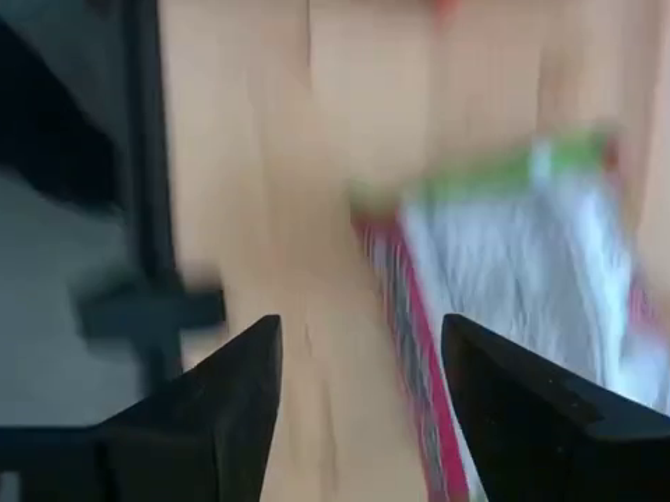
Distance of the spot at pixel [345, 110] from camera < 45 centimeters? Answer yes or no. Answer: yes
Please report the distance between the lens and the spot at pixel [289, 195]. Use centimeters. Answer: 18.4 centimeters
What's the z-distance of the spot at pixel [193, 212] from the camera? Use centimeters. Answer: 18.3 centimeters
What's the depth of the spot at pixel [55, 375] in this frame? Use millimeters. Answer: 835 millimeters
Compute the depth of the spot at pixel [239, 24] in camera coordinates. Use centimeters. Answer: 17.3 centimeters
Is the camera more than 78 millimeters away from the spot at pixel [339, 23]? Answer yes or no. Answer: yes
